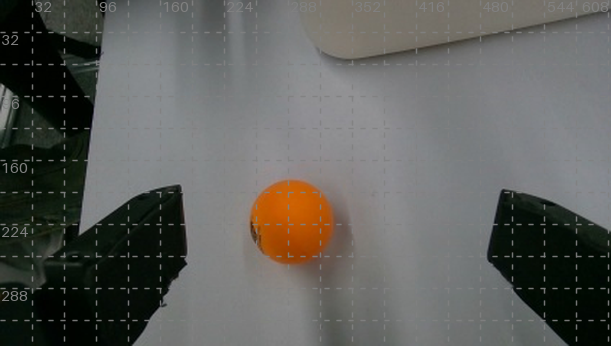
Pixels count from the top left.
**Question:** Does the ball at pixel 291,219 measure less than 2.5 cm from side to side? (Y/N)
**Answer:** N

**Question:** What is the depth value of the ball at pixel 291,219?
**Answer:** 13.8 cm

